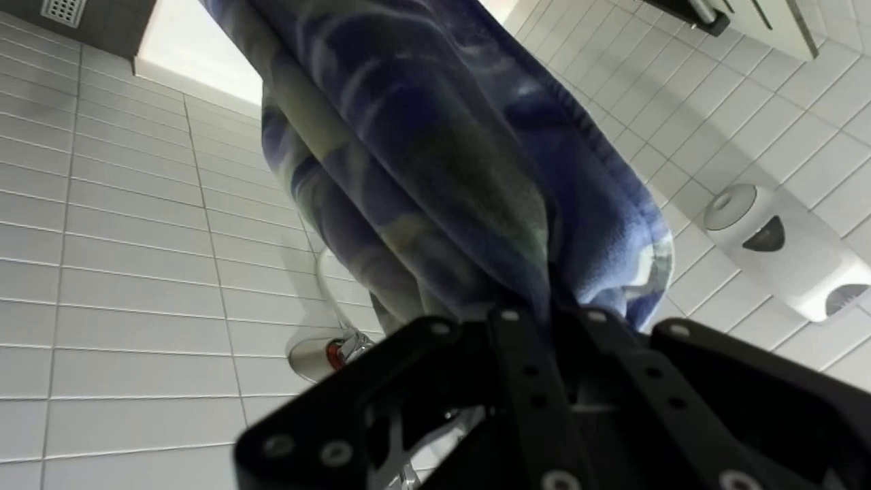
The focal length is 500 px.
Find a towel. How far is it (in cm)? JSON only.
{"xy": [473, 199], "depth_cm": 15.2}
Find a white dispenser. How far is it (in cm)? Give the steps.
Location: (776, 240)
Edge pixels: (759, 282), (812, 216)
Apparent size = √((812 − 759)² + (282 − 216)²) = 85 px
Actual size ≈ 14.7 cm
Depth = focal length × actual size ÷ apparent size = 500 × 14.7 ÷ 85 = 86.5 cm
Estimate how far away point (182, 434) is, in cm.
65.2
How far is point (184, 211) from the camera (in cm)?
98.3
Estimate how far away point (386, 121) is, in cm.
15.8
